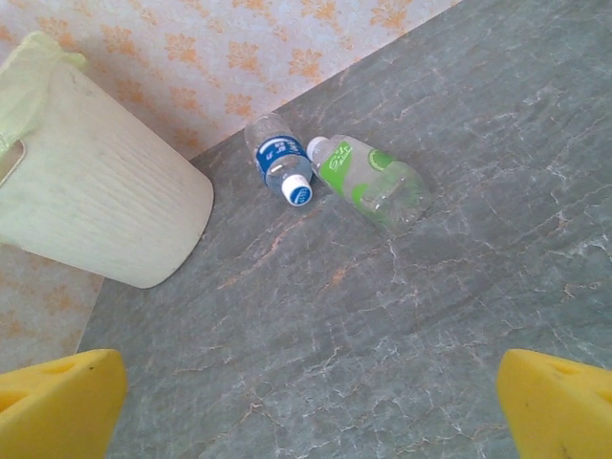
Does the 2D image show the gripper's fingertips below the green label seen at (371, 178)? yes
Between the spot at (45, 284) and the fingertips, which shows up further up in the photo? the spot at (45, 284)
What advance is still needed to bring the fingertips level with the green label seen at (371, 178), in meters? 0.247 meters
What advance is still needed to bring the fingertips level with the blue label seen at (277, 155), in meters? 0.360 meters
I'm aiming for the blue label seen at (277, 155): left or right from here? left
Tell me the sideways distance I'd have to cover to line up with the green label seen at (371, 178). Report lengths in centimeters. 5.4 centimeters right
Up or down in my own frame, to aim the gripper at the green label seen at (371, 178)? down
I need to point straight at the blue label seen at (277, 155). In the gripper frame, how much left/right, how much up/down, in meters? 0.038 meters left and 0.044 meters down
